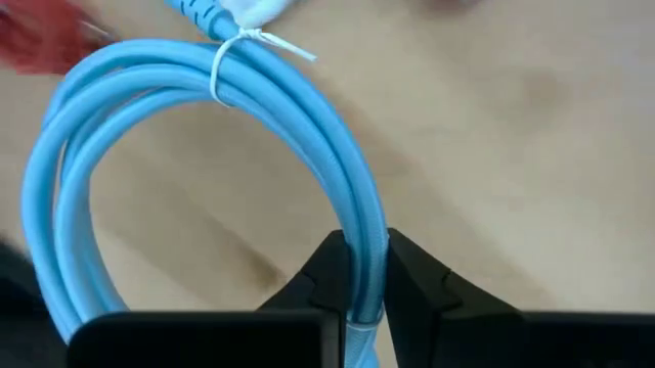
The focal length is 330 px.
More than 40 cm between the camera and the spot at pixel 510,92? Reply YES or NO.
NO
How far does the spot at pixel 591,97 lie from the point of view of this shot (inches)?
6.7
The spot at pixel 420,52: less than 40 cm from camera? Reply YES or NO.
YES
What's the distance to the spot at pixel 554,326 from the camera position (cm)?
3.4
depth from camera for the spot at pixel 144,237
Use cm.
19.0
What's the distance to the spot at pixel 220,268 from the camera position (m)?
0.194
